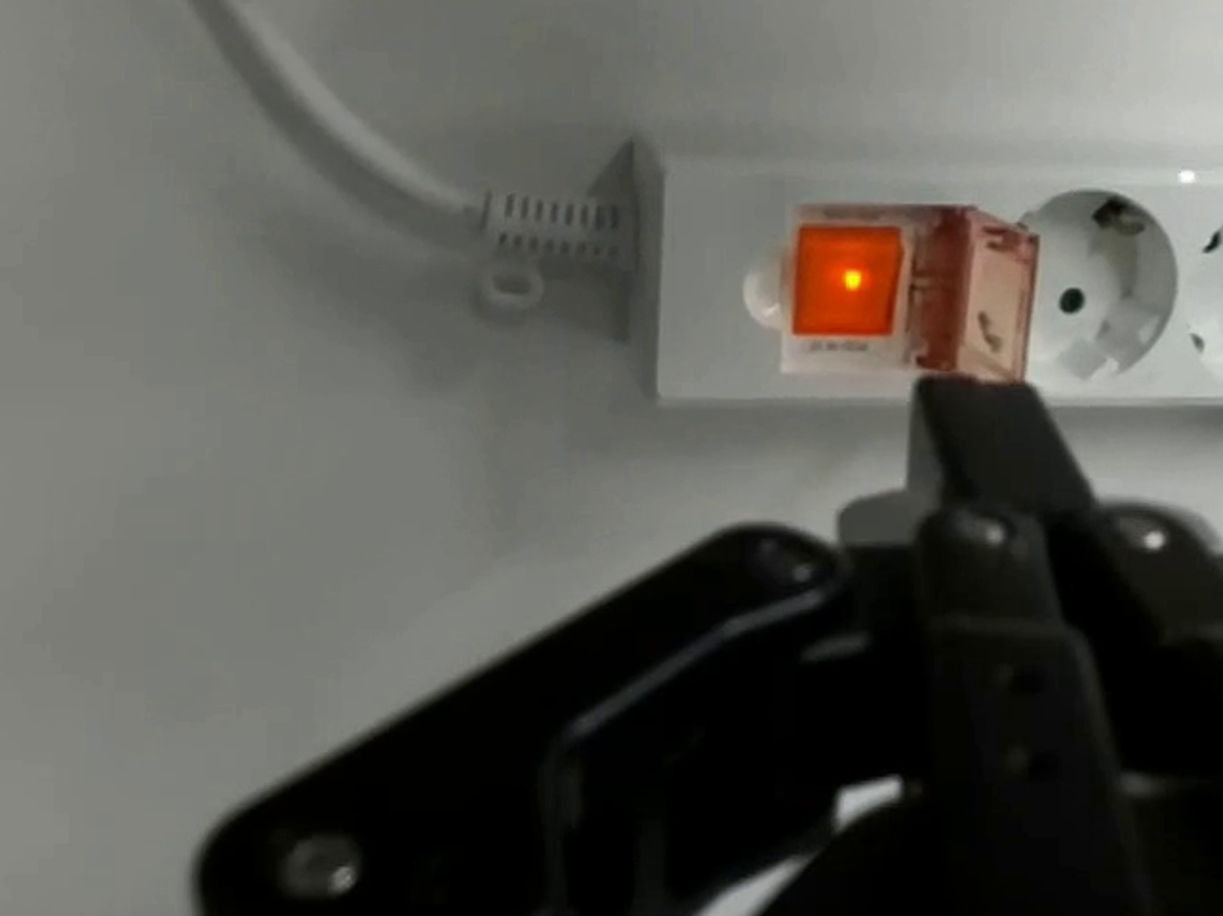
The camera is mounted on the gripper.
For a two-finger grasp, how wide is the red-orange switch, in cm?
2.1 centimeters
